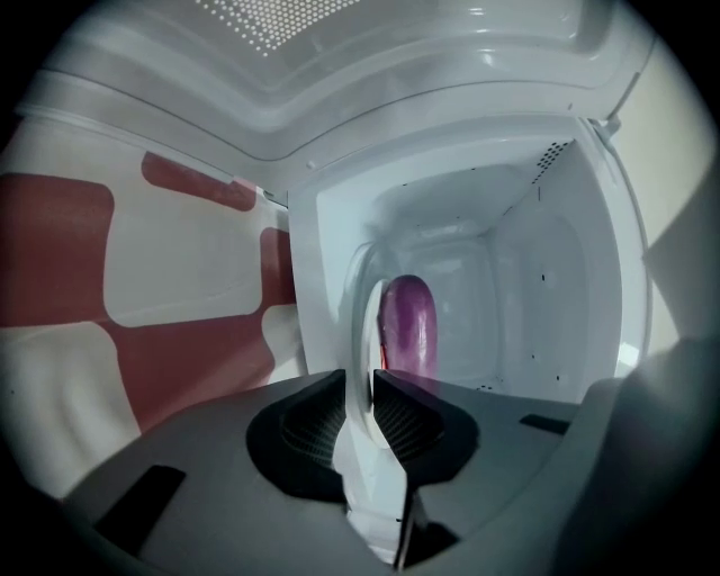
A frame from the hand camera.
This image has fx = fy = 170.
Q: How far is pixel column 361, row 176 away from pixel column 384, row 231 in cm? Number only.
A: 13.8
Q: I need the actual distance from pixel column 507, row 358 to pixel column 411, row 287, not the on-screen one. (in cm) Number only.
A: 26.6
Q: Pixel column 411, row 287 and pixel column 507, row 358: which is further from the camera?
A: pixel column 507, row 358
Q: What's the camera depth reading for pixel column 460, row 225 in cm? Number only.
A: 24.7
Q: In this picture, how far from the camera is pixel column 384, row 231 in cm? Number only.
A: 23.1
